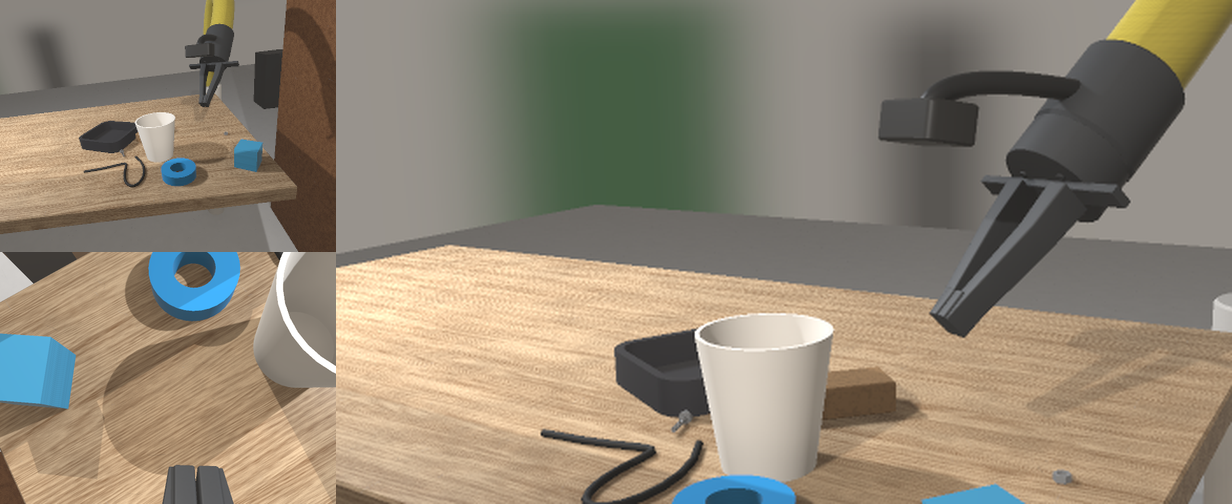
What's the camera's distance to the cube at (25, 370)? Roughly 17.0 cm.
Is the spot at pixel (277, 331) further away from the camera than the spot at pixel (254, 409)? No.
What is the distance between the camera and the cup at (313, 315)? Roughly 20.8 cm.
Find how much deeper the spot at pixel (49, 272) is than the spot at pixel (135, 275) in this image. Roughly 49.1 cm.
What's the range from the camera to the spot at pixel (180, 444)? Roughly 20.0 cm.
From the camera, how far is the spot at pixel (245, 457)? Roughly 19.6 cm.
